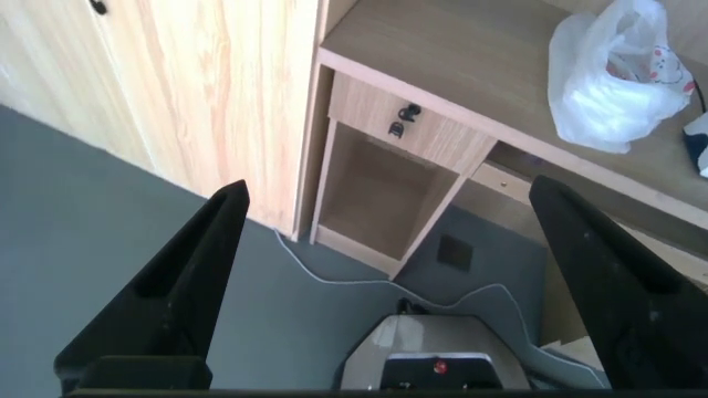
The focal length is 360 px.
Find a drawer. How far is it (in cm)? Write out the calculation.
Location: (438, 139)
Edges: (332, 93), (474, 155)
Apparent span = √((474 − 332)² + (155 − 93)²) = 155 px
Actual span ≈ 25.4 cm
Depth = focal length × actual span ÷ apparent span = 360 × 25.4 ÷ 155 = 59.0 cm
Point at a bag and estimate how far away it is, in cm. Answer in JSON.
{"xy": [621, 81], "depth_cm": 43.9}
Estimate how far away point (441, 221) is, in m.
1.154
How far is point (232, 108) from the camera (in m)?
0.688
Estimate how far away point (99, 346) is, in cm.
7.1
